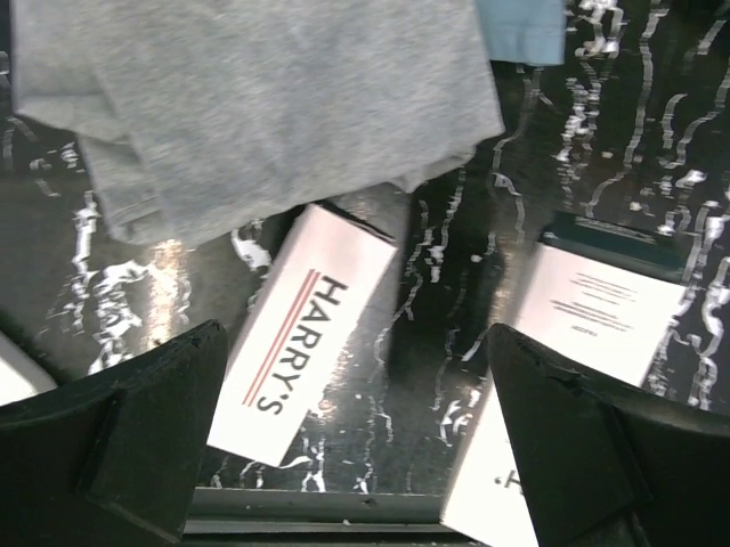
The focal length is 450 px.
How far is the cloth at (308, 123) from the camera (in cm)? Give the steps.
Real size ≈ 25.6 cm
Opposite edges: (45, 123), (501, 123)
Apparent size = 501 - 45 = 456 px
Depth = focal length * real size / apparent size = 450 * 25.6 / 456 = 25.3 cm
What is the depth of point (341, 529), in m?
0.36
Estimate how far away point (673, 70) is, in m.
0.33
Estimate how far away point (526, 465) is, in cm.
11.7
